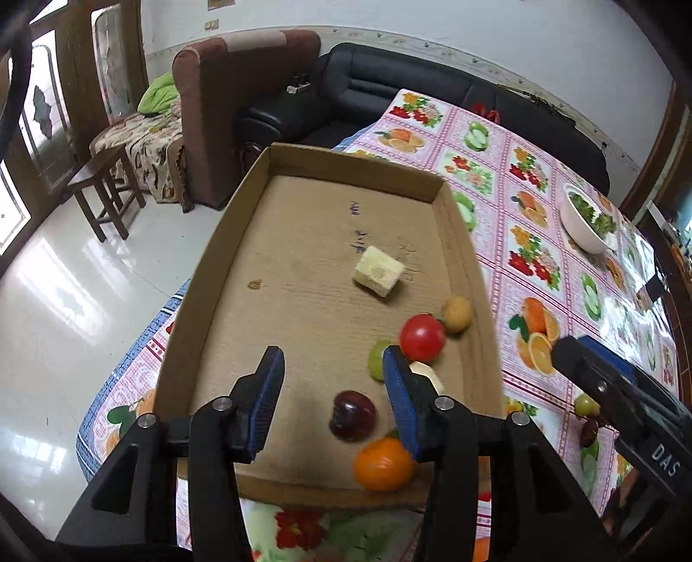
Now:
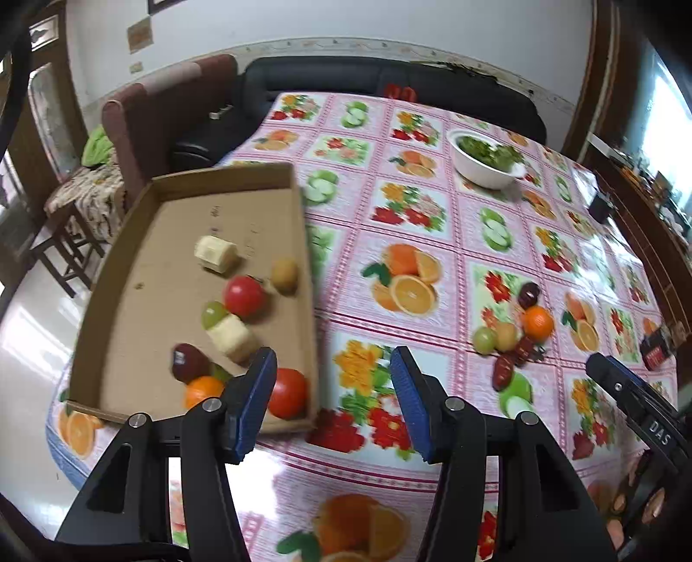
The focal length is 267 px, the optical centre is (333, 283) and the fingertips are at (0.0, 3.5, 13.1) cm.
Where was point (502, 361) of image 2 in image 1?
[590, 424]
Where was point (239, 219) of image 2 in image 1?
[385, 227]
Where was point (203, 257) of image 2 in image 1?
[370, 275]
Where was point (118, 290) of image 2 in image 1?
[223, 280]
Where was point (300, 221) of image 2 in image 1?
[470, 255]
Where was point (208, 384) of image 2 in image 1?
[394, 455]
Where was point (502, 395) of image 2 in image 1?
[583, 452]
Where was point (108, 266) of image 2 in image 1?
[213, 247]
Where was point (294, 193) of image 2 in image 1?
[450, 215]
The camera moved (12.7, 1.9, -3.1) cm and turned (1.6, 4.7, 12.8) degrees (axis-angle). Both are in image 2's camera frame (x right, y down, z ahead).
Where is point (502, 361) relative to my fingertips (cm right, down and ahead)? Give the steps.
Same point in image 1: (590, 424)
Lens distortion: too large to triangulate
Depth by eye: about 18.6 cm
Right of the camera: about 14.3 cm
Down from the camera: about 6.6 cm
Offset = (right, down, depth) - fingertips = (14.3, 6.6, 18.6) - (0.0, 3.5, 13.1) = (14.3, 3.1, 5.5) cm
Between the fingers? no
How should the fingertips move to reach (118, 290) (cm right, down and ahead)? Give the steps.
Same point in image 1: (223, 280)
Lens distortion: too large to triangulate
Depth by eye: about 21.6 cm
Right of the camera: about -22.8 cm
Down from the camera: about 0.7 cm
Offset = (right, down, depth) - fingertips = (-22.8, 0.7, 21.6) - (0.0, 3.5, 13.1) = (-22.8, -2.8, 8.5) cm
Between the fingers? no
